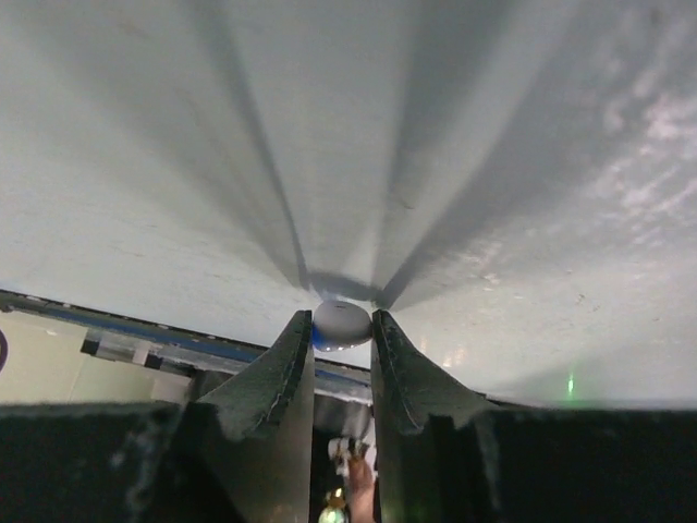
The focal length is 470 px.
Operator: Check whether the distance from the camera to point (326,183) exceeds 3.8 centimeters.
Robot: yes
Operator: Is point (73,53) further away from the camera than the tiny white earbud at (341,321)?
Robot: no
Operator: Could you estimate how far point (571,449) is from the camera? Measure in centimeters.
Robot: Point (571,449) is at a depth of 3.2 centimeters.
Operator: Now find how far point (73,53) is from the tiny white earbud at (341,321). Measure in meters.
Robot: The Euclidean distance from the tiny white earbud at (341,321) to point (73,53) measures 0.093 meters.
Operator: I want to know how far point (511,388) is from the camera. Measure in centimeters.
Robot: The z-distance from the camera to point (511,388) is 26.7 centimeters.
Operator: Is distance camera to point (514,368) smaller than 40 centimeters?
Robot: yes
